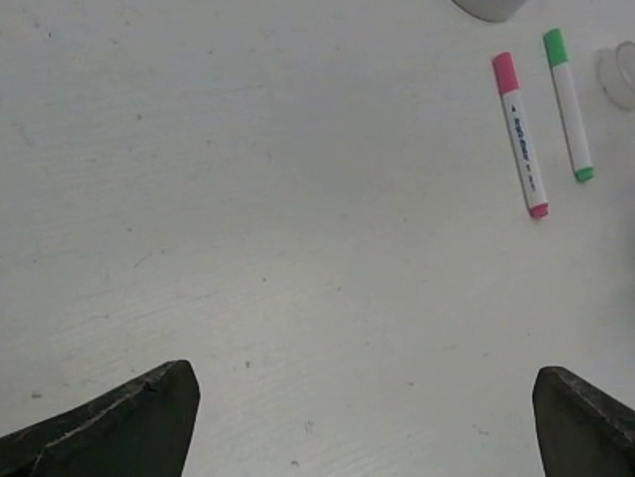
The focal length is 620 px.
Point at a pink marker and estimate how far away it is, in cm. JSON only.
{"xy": [518, 138], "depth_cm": 43.3}
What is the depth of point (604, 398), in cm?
11.7
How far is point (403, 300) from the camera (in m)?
0.365
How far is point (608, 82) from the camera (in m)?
0.496
